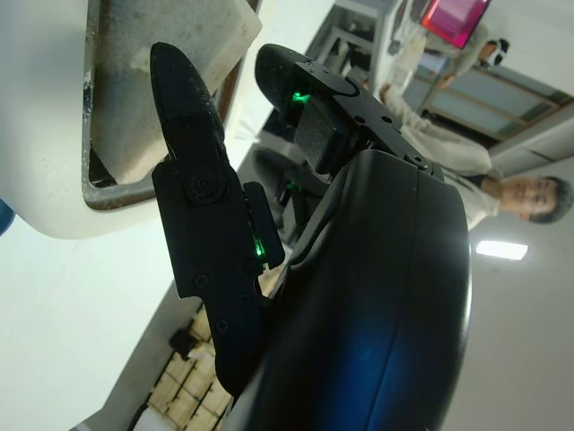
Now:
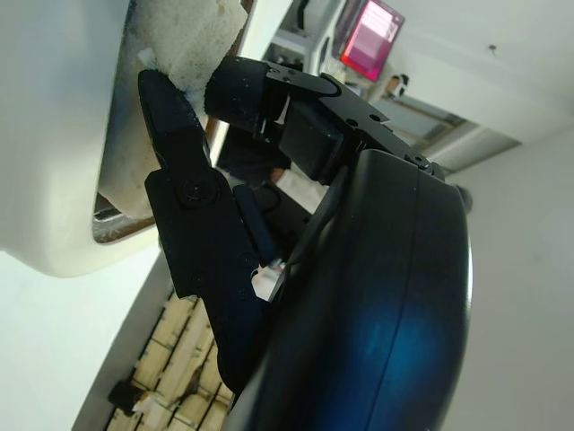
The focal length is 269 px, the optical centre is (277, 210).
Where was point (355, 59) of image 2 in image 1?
[440, 23]
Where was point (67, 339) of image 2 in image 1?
[123, 288]
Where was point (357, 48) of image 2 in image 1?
[443, 9]
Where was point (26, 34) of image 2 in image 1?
out of view
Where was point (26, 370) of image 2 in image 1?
[86, 310]
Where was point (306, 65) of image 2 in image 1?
[378, 31]
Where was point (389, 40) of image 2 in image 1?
[483, 1]
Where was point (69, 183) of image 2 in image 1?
[55, 150]
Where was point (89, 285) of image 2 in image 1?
[141, 244]
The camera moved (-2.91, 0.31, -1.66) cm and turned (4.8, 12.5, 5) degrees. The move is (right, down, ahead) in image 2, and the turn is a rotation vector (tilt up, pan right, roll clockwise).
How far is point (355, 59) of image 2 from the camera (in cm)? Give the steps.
In image 1: (440, 23)
Lens distortion: small
Corrected for the turn = (440, 23) rotated by (-4.8, -12.5, -5) degrees = (349, 60)
Disparity in x = 349 − 355 = -6 px, too small to triangulate
Depth ≈ 132.2 cm
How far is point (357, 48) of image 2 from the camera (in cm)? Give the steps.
In image 1: (443, 9)
Lens distortion: small
Corrected for the turn = (443, 9) rotated by (-4.8, -12.5, -5) degrees = (350, 49)
Disparity in x = 350 − 357 = -7 px, too small to triangulate
Depth ≈ 128.5 cm
